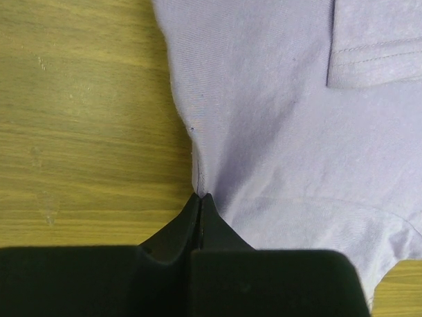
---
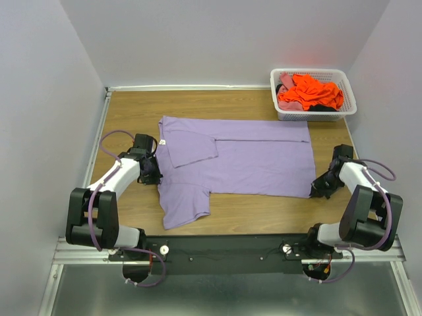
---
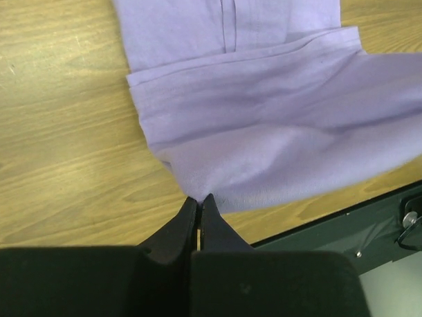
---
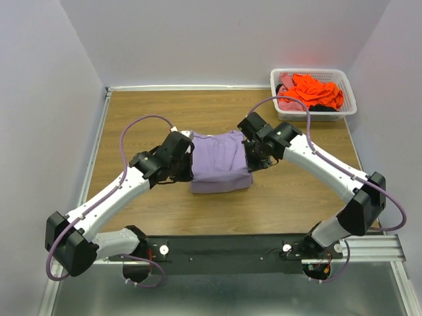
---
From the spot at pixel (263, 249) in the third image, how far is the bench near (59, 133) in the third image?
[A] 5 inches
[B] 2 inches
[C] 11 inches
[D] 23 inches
C
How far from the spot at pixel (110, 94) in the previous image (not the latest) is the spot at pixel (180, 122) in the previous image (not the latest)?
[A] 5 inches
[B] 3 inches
B
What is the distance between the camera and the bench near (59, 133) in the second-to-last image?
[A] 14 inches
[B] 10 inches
B
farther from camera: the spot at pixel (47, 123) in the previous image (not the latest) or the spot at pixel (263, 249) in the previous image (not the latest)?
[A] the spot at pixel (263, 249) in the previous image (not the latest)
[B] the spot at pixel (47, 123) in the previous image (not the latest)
A
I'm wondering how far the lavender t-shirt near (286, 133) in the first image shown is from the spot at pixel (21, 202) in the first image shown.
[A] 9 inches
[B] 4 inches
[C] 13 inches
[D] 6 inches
D
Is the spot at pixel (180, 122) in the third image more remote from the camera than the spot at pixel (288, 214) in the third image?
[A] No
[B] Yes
A
